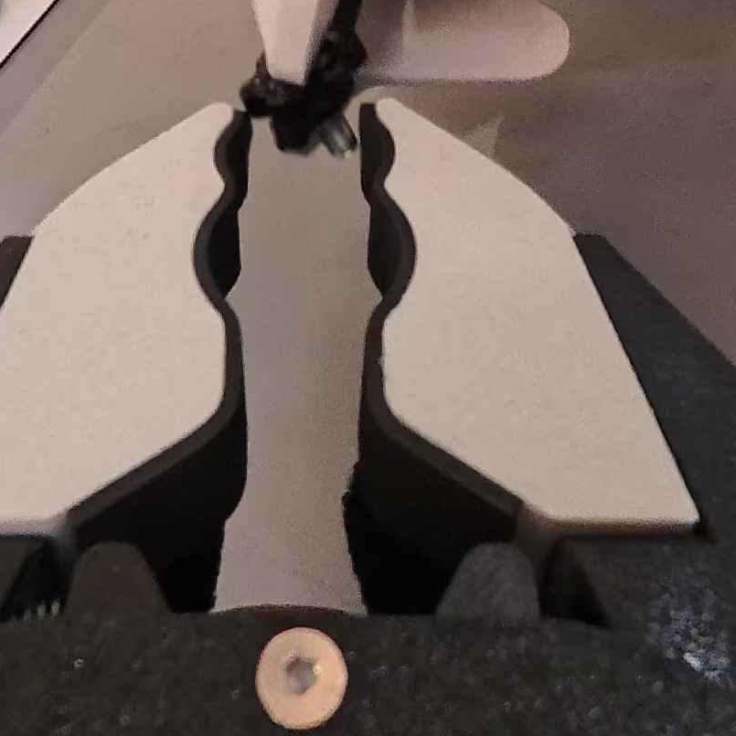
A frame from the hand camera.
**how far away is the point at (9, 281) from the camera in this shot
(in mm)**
84 millimetres

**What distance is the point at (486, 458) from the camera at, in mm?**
73 millimetres

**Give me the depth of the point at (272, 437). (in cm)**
24.1 centimetres

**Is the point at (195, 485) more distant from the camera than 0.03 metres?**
yes

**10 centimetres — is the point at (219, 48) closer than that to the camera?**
no

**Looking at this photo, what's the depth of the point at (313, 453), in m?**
0.232 metres

